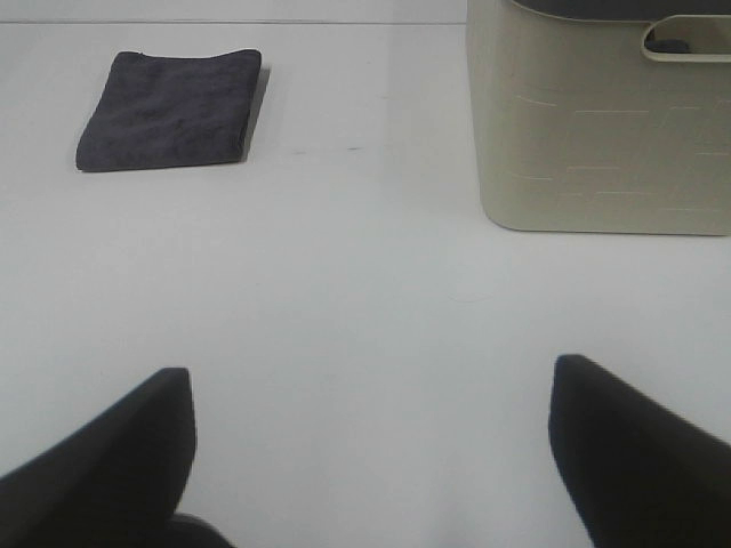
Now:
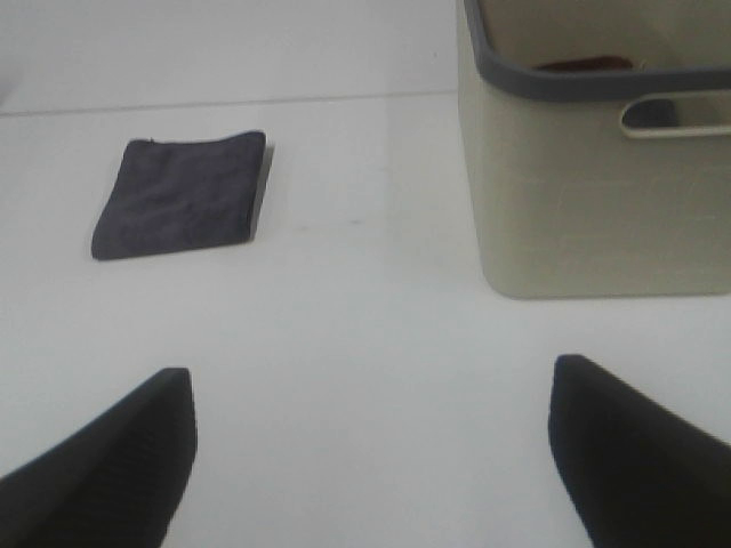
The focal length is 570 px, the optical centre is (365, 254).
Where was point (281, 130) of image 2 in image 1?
[279, 52]
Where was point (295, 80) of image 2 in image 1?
[295, 1]
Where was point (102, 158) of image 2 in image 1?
[88, 68]
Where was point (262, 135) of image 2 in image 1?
[258, 54]
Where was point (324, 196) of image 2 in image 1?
[321, 122]
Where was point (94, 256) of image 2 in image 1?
[78, 167]
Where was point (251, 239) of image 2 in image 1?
[244, 159]
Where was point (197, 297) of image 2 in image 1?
[185, 215]
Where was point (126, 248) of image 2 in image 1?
[112, 161]
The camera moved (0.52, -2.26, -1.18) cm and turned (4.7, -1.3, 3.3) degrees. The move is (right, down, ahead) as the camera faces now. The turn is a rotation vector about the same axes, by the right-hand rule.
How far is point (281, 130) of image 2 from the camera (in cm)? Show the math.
Same point in image 1: (279, 52)
Lens distortion: small
Without the rotation = (279, 52) rotated by (-4.7, 1.3, -3.3) degrees = (284, 109)
Disparity in y = 109 - 130 = -21 px
Pixels from centre = 109 - 254 = -145 px
Depth = (focal length · move down - pixels from centre · move ahead) / disparity = (570 · (-2.26) - (-145) · (-1.18)) / (-21) = (-1288.2 - 171.1) / (-21) = -1459.3 / (-21) = 69.5 cm
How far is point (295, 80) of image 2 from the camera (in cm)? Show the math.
Same point in image 1: (295, 1)
Lens distortion: small
Without the rotation = (295, 1) rotated by (-4.7, 1.3, -3.3) degrees = (297, 60)
Disparity in y = 60 - 80 = -20 px
Pixels from centre = 60 - 254 = -194 px
Depth = (focal length · move down - pixels from centre · move ahead) / disparity = (570 · (-2.26) - (-194) · (-1.18)) / (-20) = (-1288.2 - 228.92) / (-20) = -1517.12 / (-20) = 75.9 cm
